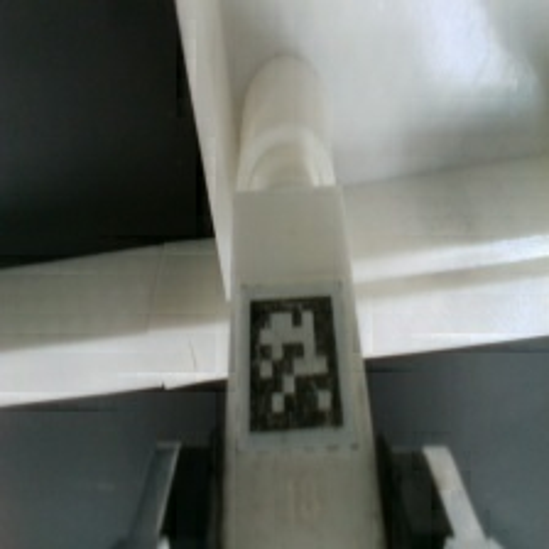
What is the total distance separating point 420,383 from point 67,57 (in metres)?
0.191

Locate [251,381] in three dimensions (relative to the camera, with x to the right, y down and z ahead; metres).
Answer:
(-0.005, 0.013, 0.078)

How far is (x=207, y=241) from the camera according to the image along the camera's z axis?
0.174m

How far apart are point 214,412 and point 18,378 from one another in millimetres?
99

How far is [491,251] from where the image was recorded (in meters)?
0.140

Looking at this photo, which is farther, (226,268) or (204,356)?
(204,356)

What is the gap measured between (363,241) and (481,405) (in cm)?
12.8

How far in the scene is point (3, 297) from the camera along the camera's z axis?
0.575 feet

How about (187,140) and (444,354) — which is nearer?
(187,140)

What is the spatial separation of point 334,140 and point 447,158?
0.150 feet

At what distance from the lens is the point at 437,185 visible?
155 mm

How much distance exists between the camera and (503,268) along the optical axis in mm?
143

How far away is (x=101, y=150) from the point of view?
0.156m

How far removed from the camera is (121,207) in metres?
0.167

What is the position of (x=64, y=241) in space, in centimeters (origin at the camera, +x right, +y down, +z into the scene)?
(-9.6, -0.7, 17.5)

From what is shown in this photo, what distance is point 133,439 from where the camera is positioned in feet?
0.790

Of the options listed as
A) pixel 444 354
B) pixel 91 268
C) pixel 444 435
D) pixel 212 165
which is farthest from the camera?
pixel 444 435

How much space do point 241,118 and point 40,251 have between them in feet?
0.338

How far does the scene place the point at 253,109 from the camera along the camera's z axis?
0.446 ft

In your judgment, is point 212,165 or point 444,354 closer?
point 212,165

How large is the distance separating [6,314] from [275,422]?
15.3 cm

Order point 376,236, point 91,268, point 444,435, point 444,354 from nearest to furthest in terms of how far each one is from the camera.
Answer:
point 376,236
point 91,268
point 444,354
point 444,435

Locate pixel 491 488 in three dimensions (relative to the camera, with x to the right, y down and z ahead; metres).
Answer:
(0.145, 0.084, 0.265)
